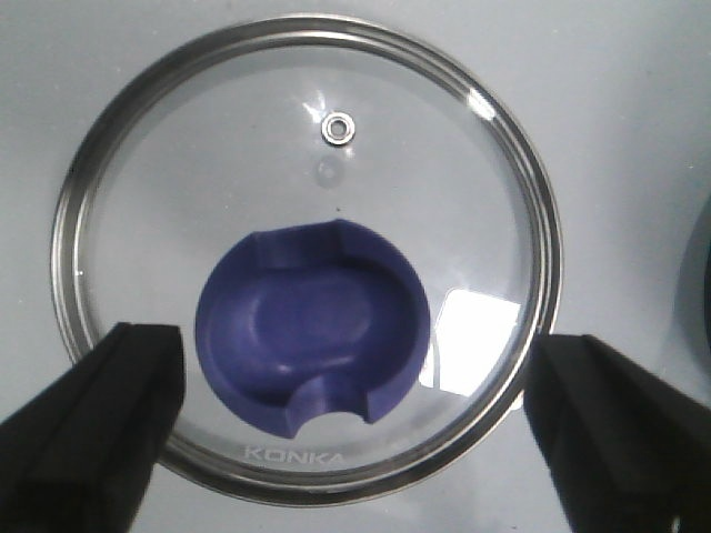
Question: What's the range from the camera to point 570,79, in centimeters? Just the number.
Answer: 18.8

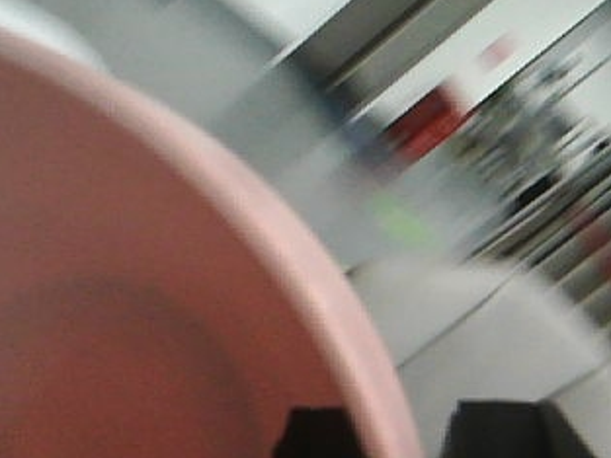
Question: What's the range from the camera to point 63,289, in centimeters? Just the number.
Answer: 15.3

